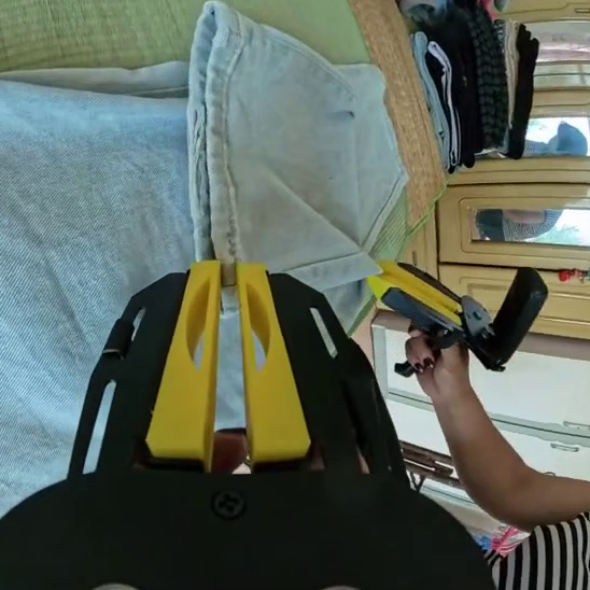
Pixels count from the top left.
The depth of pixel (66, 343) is 6.3in.
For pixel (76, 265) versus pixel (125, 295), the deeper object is pixel (125, 295).
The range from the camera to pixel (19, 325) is 5.3in.
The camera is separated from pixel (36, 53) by 4.9in.
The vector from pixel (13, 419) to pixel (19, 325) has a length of 2.7in.
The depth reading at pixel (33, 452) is 5.6in.
